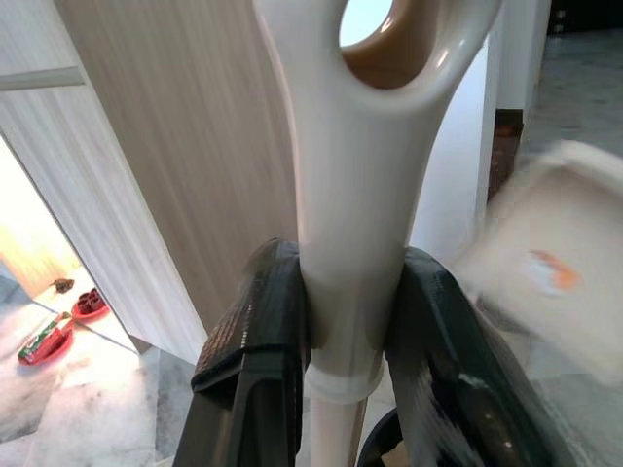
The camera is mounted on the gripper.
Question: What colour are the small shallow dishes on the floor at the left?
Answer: The dishes are red.

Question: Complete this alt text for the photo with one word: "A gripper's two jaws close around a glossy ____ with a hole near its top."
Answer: handle

Question: farther from camera: the point located at [356, 194] or pixel [177, 211]?
Answer: pixel [177, 211]

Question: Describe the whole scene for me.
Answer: Two black gripper jaws hold an upright, glossy off-white handle with a hole near its top. Behind it are a wood-grain panel and a marbled floor, with small red dishes on the floor at the left. A blurry pale object with an orange patch is on the right.

